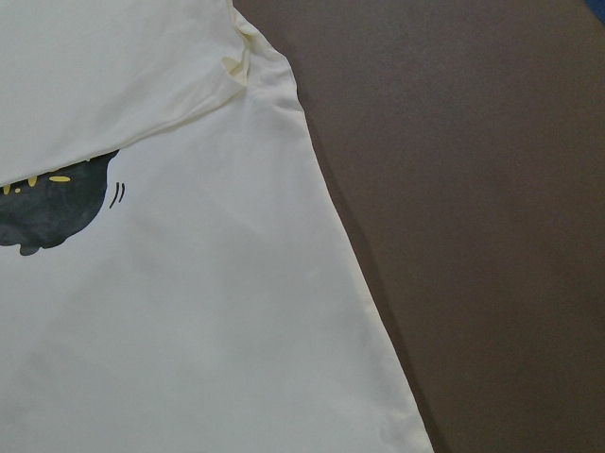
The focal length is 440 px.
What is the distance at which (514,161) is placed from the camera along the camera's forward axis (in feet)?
0.84

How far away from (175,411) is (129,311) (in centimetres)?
7.7

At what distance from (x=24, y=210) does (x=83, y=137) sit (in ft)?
0.27

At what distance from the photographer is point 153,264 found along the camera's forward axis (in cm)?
31.4

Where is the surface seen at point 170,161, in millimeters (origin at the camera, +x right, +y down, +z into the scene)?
(-101, -48, 332)

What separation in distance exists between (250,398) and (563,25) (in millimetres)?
299

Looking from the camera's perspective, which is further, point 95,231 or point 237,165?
point 95,231

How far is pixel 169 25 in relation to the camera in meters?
0.36

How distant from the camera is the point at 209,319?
0.952 feet

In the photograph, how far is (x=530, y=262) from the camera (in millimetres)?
240

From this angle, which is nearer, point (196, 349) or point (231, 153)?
point (196, 349)

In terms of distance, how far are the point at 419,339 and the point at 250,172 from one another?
0.16 meters

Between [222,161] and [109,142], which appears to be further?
[109,142]

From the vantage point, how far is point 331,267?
272 mm

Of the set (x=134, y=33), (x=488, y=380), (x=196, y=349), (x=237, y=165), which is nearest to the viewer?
(x=488, y=380)

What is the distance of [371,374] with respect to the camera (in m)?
0.25

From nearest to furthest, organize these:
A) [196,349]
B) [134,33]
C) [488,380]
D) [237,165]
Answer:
[488,380], [196,349], [237,165], [134,33]

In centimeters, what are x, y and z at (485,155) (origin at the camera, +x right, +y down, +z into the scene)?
(10.9, -4.2, 26.2)

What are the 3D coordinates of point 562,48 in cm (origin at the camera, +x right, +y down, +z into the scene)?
(15.7, -10.7, 26.3)

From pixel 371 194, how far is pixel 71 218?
24.1 centimetres

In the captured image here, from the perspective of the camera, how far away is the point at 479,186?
259mm

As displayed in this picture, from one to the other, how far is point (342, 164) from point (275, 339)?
0.396 ft

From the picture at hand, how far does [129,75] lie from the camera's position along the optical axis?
14.31 inches
